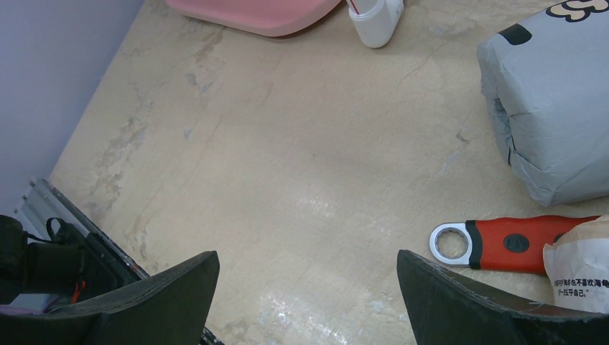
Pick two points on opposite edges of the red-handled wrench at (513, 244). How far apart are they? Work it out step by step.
Actual span ≈ 3.4 cm
Edge pixels: (513, 218), (513, 271)
Apparent span = 271 - 218 = 53 px
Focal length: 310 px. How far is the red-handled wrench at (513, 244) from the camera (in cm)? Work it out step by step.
Distance from the camera = focal length * actual span / apparent span = 310 * 3.4 / 53 = 19.9 cm
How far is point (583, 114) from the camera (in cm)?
14.0
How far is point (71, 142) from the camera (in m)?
0.599
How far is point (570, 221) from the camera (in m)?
0.195
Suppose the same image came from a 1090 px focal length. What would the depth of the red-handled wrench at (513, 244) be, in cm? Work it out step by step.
Distance from the camera = focal length * actual span / apparent span = 1090 * 3.4 / 53 = 69.9 cm
